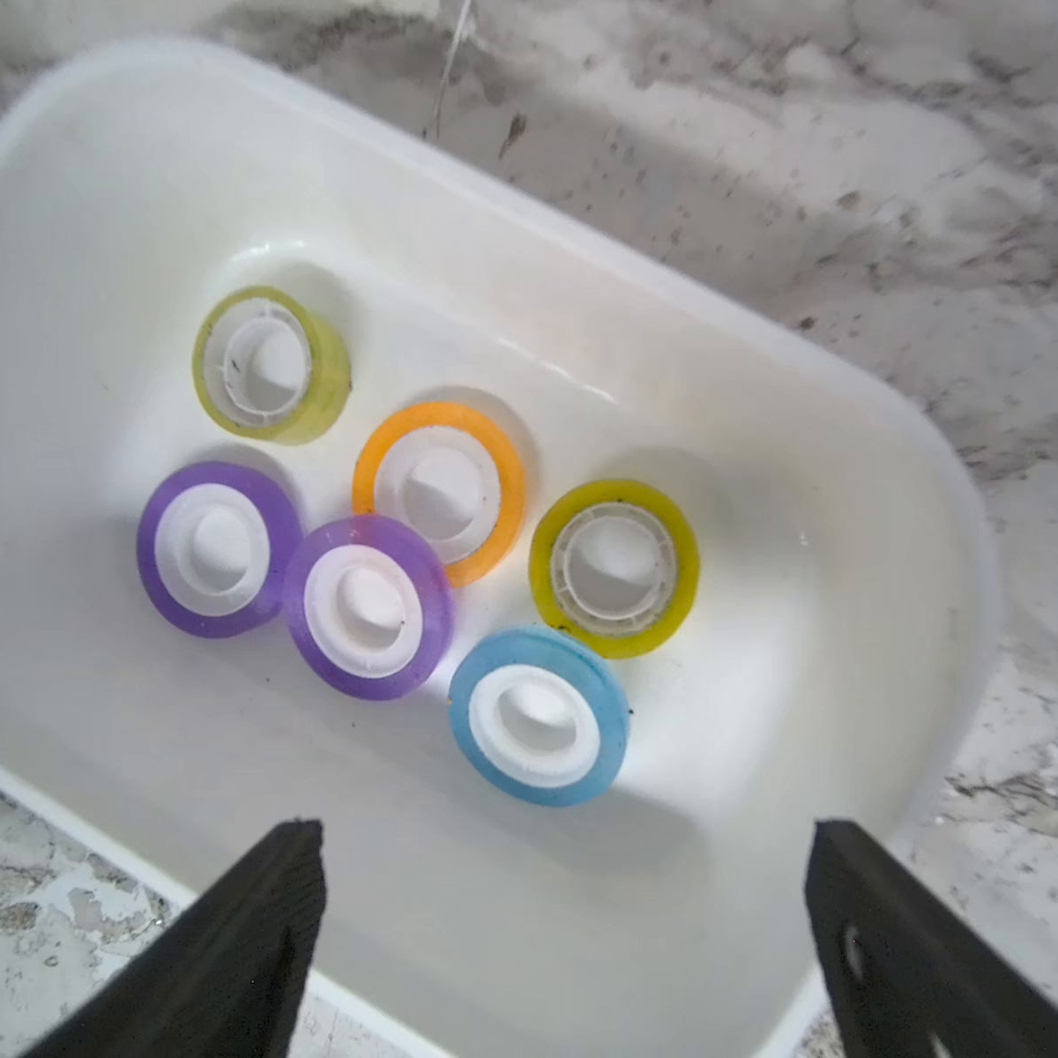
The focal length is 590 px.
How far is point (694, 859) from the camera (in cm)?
18.5
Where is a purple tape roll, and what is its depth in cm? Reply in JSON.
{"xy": [219, 538], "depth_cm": 19.8}
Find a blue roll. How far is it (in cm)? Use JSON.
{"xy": [536, 692], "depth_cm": 18.8}
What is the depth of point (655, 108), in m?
0.181
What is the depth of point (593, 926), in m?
0.171
